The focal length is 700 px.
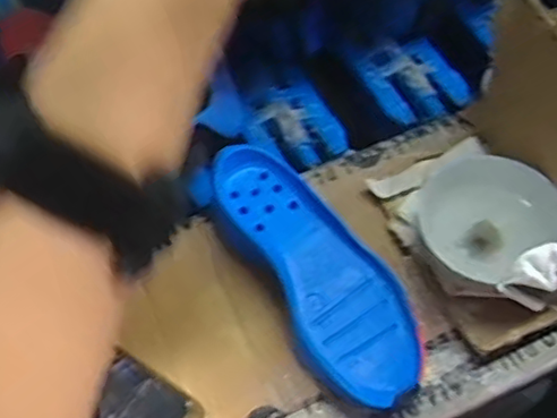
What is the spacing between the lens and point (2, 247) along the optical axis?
0.19 metres

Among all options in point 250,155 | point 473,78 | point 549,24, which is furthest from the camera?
point 473,78

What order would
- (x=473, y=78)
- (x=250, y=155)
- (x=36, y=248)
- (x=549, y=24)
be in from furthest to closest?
(x=473, y=78)
(x=250, y=155)
(x=549, y=24)
(x=36, y=248)

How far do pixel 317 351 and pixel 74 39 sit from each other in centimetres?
35.6

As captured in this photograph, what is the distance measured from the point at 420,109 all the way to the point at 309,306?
27.0cm

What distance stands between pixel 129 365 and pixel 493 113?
360 millimetres

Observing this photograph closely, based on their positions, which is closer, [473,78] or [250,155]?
[250,155]

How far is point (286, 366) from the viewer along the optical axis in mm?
526

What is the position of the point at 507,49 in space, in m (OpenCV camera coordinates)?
(0.171, -0.119, 0.532)

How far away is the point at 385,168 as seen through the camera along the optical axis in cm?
60.8

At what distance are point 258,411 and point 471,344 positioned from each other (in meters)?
0.17

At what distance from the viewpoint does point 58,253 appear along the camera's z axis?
0.640 ft

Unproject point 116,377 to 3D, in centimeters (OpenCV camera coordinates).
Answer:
(-11.7, 12.1, 50.2)

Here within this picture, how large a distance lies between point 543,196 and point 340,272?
164 millimetres

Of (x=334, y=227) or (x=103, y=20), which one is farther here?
(x=334, y=227)

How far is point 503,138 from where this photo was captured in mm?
606

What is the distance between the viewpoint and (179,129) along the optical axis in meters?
0.22

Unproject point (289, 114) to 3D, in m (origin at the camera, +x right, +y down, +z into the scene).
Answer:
(0.010, -0.091, 0.685)

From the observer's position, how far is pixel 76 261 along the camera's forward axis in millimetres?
198

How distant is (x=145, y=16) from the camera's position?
19.7 cm

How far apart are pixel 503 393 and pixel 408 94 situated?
31.2 centimetres

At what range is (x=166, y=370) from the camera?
0.52 metres

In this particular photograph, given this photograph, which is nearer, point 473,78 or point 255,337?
point 255,337
